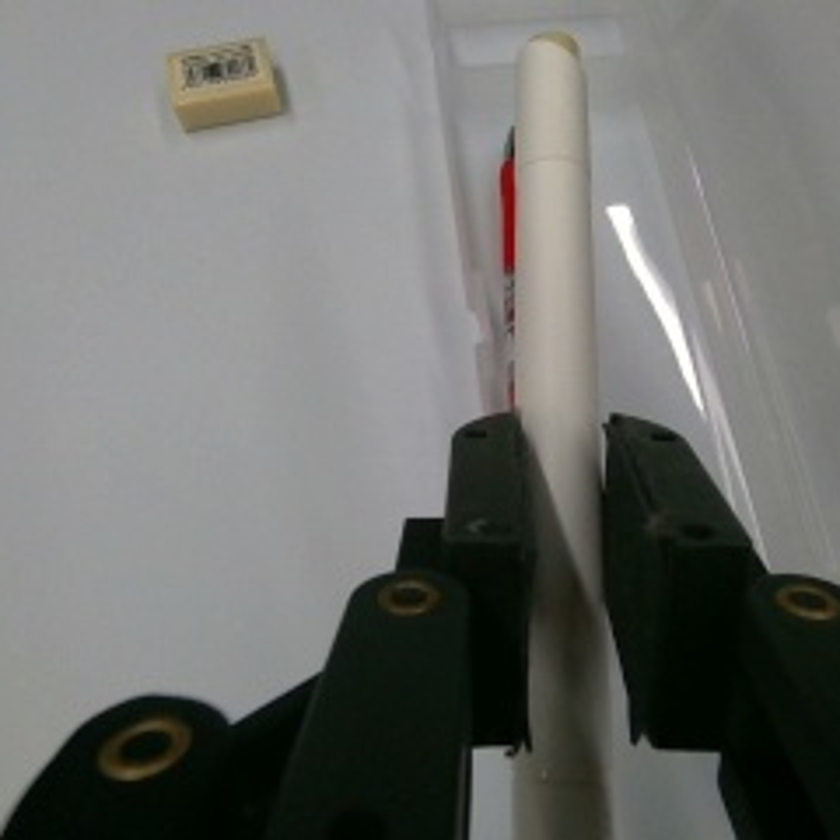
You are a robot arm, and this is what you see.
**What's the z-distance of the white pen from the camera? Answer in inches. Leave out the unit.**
3.8

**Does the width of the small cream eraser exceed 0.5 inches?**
Yes.

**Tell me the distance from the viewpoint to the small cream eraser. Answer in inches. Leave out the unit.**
9.3

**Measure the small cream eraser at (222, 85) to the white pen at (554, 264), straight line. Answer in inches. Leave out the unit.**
7.4

